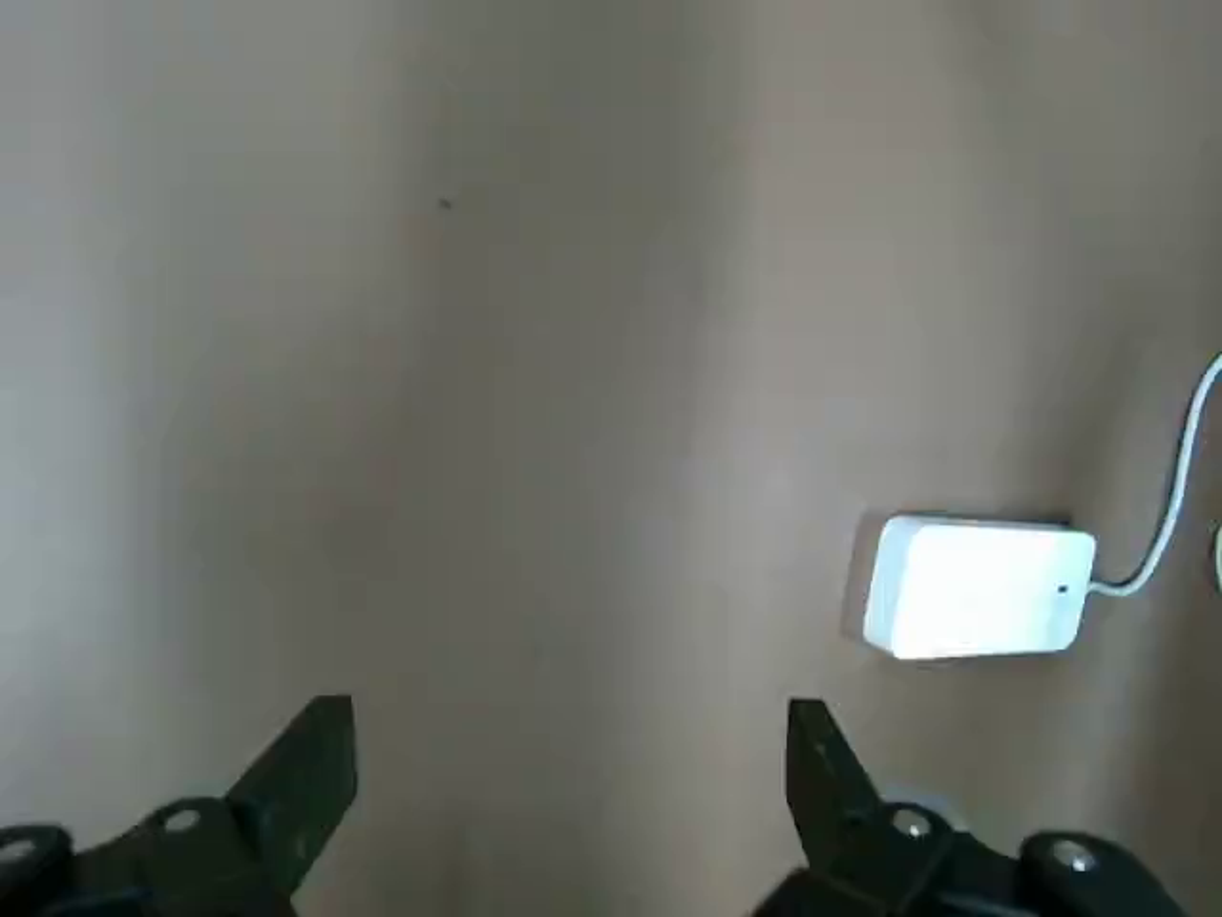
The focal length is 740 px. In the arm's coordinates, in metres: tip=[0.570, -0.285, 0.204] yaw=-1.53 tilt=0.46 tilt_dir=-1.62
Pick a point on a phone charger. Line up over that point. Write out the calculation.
Phone charger: pixel (961, 587)
Going straight down, the gripper lands at: (405, 512)
Gap right in the image ~ 0.336 m
Gap up in the image ~ -0.076 m
Image right, in the arm's axes = (cos(yaw), sin(yaw)) = (cos(-1.53), sin(-1.53)) = (0.041, -0.999)
Image up, in the arm's axes = (-sin(yaw), cos(yaw)) = (0.999, 0.041)
Move = gap right * image right + gap up * image up = 0.336 * (0.041, -0.999) + (-0.076) * (0.999, 0.041) = (-0.062, -0.339) m
Target = tip + move = (0.570, -0.285) + (-0.062, -0.339) = (0.508, -0.624) m
Length of the move = sqrt((-0.062)**2 + (-0.339)**2) = 0.345 m
Lined up already (within 0.02 m)? 0.345 >= 0.02, so no
